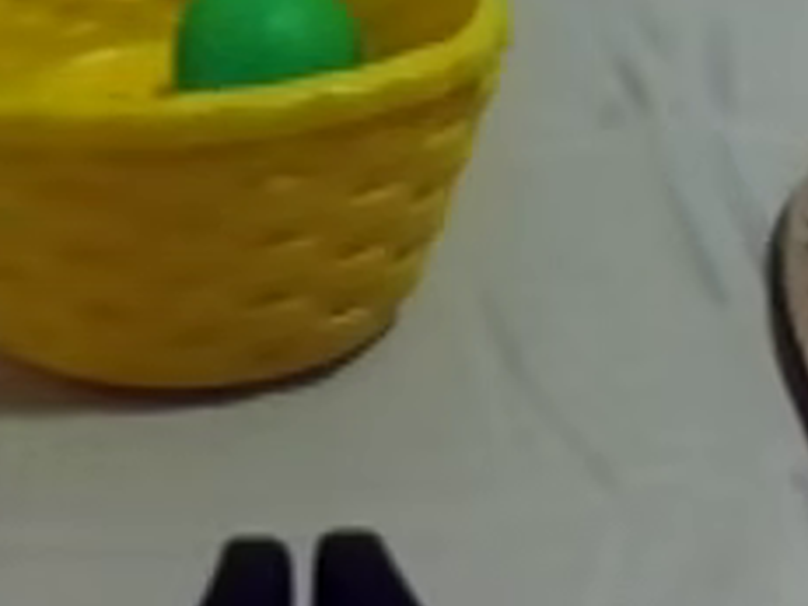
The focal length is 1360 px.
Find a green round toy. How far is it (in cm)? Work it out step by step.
Position in the image: (267, 29)
Edge pixels: (175, 33), (353, 17)
Span in pixels = √((353 − 175)² + (33 − 17)²) = 179 px
True span ≈ 6.5 cm
Distance = focal length × true span / span in pixels = 1360 × 6.5 / 179 = 49.4 cm
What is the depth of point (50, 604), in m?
0.35
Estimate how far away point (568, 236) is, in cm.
47.1
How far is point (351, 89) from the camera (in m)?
0.34
